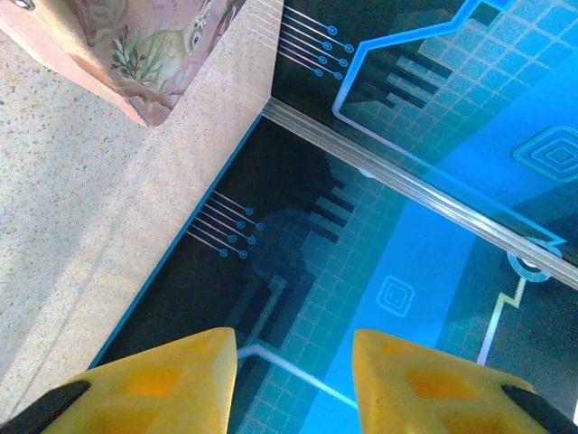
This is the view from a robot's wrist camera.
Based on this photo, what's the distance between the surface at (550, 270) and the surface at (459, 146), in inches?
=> 17.0in
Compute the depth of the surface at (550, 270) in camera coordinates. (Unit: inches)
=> 33.6in
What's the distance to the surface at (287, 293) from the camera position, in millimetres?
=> 775mm
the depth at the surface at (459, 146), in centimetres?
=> 70.2cm
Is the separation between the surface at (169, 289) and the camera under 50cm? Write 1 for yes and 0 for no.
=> 0
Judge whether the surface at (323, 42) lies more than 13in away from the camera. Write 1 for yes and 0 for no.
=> 1
